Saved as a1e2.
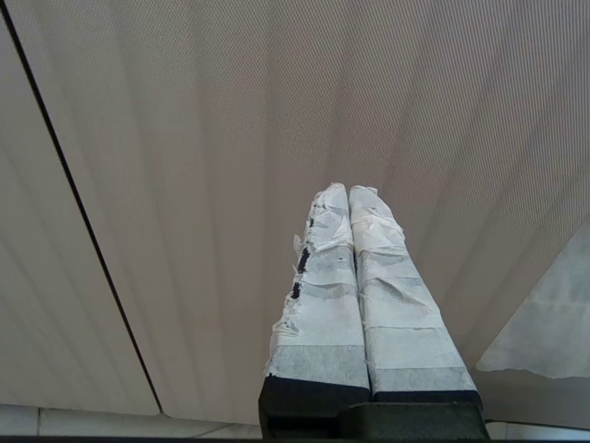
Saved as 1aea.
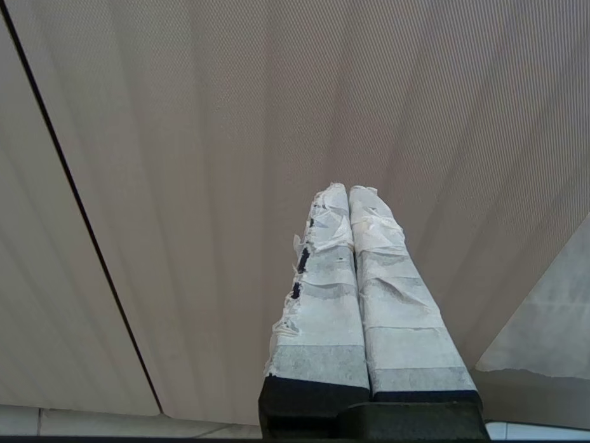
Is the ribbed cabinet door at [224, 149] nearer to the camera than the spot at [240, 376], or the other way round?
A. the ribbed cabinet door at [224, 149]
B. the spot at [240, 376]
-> A
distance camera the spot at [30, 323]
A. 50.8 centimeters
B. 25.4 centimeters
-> A
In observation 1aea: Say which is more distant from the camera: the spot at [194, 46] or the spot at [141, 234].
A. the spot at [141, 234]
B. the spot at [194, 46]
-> A
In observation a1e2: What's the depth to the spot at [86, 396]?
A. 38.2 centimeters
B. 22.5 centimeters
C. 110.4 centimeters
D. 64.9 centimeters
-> D
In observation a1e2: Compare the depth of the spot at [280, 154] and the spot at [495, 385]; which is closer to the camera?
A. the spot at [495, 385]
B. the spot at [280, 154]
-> B
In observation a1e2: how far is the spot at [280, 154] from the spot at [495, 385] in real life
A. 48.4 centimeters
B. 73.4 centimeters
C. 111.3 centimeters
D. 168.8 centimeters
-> A
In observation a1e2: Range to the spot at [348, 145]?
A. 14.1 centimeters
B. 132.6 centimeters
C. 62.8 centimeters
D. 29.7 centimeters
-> D
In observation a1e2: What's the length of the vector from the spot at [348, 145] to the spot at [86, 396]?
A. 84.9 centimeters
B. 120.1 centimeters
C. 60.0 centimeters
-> C
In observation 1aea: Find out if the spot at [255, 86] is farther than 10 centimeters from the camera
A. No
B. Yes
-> B
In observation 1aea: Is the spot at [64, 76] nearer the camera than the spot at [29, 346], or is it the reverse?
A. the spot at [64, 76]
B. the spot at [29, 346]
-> A
